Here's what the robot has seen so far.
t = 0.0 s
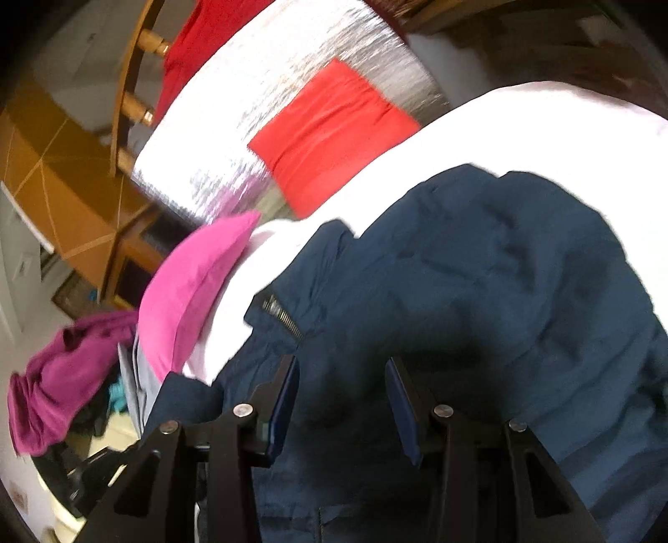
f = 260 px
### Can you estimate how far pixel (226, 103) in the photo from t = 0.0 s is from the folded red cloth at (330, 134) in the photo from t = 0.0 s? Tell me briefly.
I get 393 mm.

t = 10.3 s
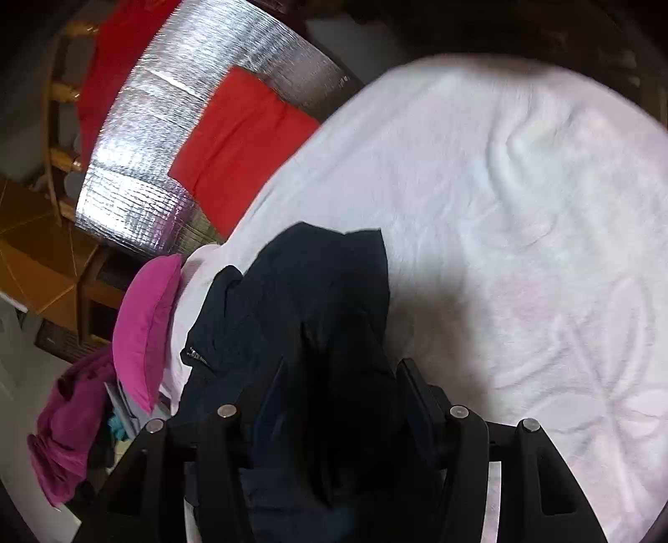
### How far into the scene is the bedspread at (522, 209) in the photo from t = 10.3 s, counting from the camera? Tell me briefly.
Approximately 137 mm.

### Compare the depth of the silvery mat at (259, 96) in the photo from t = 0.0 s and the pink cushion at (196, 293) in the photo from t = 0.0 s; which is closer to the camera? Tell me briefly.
Closer: the pink cushion

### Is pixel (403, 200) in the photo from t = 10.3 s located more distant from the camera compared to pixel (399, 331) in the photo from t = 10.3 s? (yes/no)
yes

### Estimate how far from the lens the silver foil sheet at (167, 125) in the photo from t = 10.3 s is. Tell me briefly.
Roughly 544 mm.

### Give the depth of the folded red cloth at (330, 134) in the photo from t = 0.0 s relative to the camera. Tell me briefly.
It's 554 mm away.

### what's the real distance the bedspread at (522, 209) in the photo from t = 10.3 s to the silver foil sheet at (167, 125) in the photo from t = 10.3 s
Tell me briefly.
I get 908 mm.

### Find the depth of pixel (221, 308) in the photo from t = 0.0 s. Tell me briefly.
It's about 494 mm away.

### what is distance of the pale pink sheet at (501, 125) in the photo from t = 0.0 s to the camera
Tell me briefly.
Looks like 259 mm.

